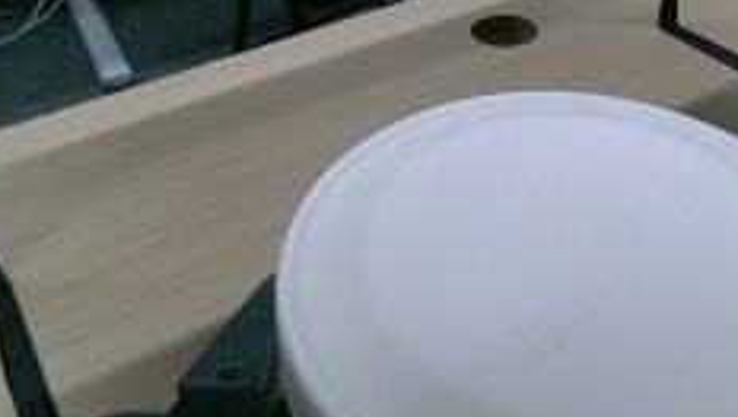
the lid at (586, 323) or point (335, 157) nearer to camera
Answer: The lid at (586, 323).
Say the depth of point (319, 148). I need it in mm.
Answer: Approximately 425 millimetres.
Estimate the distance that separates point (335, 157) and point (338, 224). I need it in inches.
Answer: Approximately 13.4 inches.
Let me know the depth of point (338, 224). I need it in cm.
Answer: Approximately 7.8 centimetres.
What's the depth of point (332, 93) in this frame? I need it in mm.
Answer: Approximately 469 millimetres.
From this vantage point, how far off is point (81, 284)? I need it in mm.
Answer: Approximately 358 millimetres.
